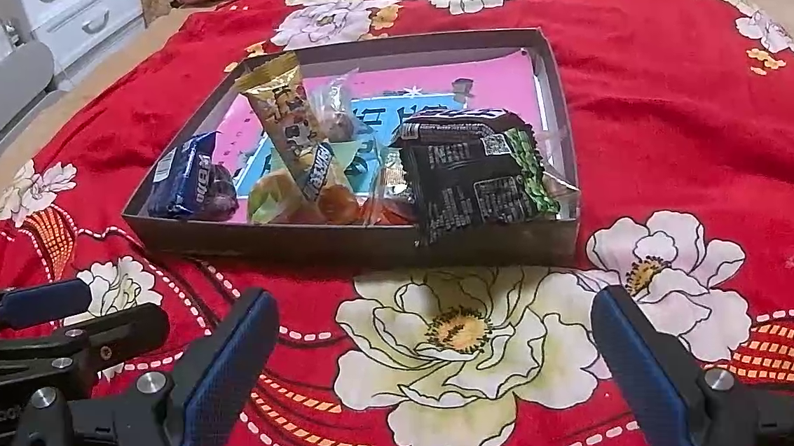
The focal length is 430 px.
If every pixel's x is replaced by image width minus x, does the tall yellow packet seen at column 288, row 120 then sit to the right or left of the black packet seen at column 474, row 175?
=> right
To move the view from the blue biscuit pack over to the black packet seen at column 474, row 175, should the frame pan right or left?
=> right
